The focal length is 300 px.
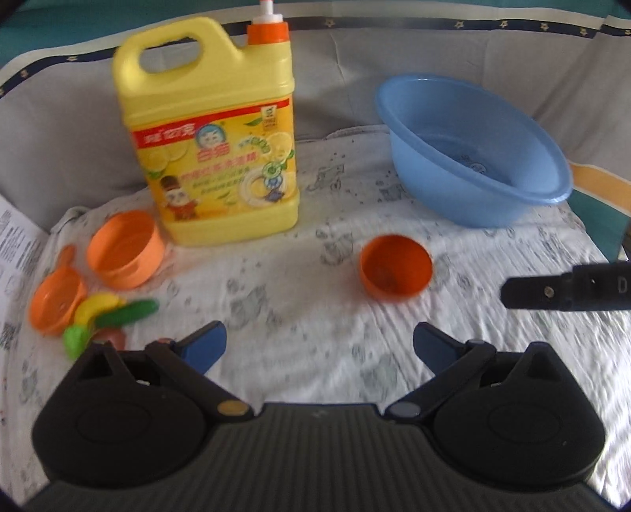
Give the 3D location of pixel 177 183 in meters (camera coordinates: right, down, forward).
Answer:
(-0.126, -0.062, 0.237)

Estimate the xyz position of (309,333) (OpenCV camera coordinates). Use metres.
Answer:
(-0.007, 0.067, 0.238)

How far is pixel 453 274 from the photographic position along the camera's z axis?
0.909ft

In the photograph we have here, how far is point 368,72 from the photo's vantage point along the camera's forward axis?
0.360 m

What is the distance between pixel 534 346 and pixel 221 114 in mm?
240

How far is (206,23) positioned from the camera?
0.520 ft

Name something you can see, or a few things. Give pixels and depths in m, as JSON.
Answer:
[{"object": "bed", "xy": [299, 315], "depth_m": 0.249}, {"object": "big blue basin", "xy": [473, 150], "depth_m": 0.416}, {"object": "toy banana", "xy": [98, 307], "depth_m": 0.229}, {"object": "small orange bowl", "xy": [395, 268], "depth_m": 0.269}, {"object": "orange cup", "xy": [124, 250], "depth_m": 0.288}, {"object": "green toy veggie", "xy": [128, 311], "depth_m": 0.234}]

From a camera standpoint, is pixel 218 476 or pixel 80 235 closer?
pixel 218 476

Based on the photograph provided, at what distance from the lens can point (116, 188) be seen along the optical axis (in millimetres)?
373

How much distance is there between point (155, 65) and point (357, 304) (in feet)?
1.231

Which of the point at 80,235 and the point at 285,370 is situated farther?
the point at 80,235

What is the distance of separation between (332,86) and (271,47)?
200 mm

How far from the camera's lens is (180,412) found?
0.178 ft

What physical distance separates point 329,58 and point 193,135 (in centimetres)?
24.9

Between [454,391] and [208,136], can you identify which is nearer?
[454,391]

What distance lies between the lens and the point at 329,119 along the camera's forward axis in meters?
0.380

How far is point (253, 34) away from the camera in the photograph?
178mm

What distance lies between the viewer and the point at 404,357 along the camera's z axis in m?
0.224
